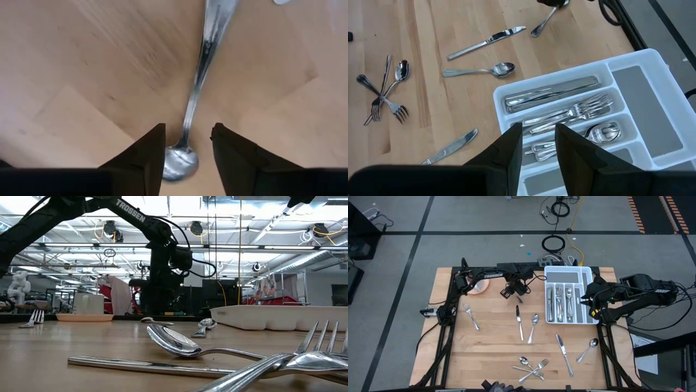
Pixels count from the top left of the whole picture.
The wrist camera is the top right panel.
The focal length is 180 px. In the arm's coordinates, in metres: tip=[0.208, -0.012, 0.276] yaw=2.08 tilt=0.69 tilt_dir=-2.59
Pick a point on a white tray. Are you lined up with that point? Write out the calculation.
White tray: at (642, 81)
Going straight down, the gripper lands at: (533, 150)
Gap right in the image: about 0.269 m
Gap up in the image: about 0.159 m
Image right, in the arm's axes = (cos(yaw), sin(yaw)) = (cos(2.08), sin(2.08)) = (-0.487, 0.873)
Image up, in the arm's axes = (-sin(yaw), cos(yaw)) = (-0.873, -0.487)
Move = gap right * image right + gap up * image up = 0.269 * (-0.487, 0.873) + 0.159 * (-0.873, -0.487) = (-0.270, 0.157) m
Target = tip + move = (0.208, -0.012) + (-0.270, 0.157) = (-0.062, 0.145) m
Length of the move = sqrt((-0.270)^2 + 0.157^2) = 0.312 m
Lined up (within 0.02 m)? 0.312 >= 0.02, so no
